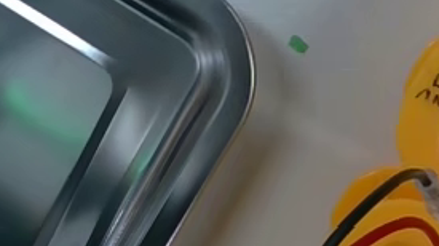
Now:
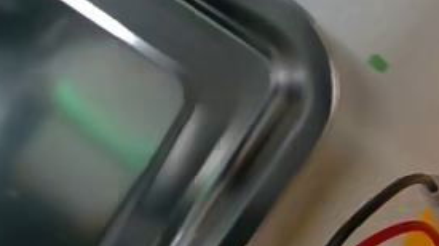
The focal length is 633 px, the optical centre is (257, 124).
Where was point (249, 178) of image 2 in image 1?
[179, 161]
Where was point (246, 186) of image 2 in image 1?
[176, 169]
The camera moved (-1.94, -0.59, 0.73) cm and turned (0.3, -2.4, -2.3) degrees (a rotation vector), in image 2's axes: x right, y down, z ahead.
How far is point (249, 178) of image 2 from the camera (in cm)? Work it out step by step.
In image 1: (179, 161)
Lens distortion: small
With the camera's turn undone = (179, 161) rotated by (-0.3, 2.4, 2.3) degrees = (204, 162)
Shift in x = 204 - 249 = -45 px
Pixels from centre = 204 - 257 = -53 px
Depth = (focal length × move right - pixels from centre × move ahead) / shift = (633 × (-1.94) - (-53) × 0.73) / (-45) = (-1228.02 - (-38.69)) / (-45) = -1189.33 / (-45) = 26.4 cm
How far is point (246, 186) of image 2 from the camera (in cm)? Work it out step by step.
In image 1: (176, 169)
Lens distortion: small
With the camera's turn undone = (176, 169) rotated by (-0.3, 2.4, 2.3) degrees = (201, 169)
Shift in x = 201 - 246 = -45 px
Pixels from centre = 201 - 257 = -56 px
Depth = (focal length × move right - pixels from centre × move ahead) / shift = (633 × (-1.94) - (-56) × 0.73) / (-45) = (-1228.02 - (-40.88)) / (-45) = -1187.14 / (-45) = 26.4 cm
